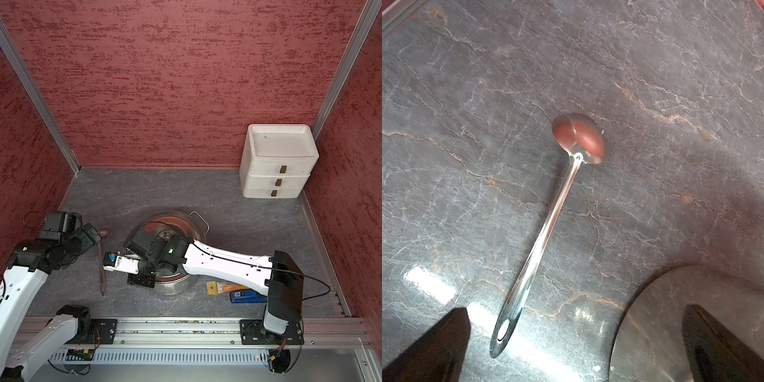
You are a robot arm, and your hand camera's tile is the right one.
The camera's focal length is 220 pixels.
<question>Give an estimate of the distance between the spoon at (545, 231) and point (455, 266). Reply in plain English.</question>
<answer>The distance from the spoon at (545, 231) to point (455, 266) is 4.0 inches.</answer>
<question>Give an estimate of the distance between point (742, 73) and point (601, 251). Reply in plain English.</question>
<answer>The distance from point (742, 73) to point (601, 251) is 14.2 inches.</answer>
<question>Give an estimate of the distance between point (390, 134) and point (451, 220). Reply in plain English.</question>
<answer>The distance from point (390, 134) to point (451, 220) is 4.0 inches.</answer>
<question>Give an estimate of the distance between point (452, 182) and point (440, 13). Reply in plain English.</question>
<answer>The distance from point (452, 182) to point (440, 13) is 6.9 inches.</answer>
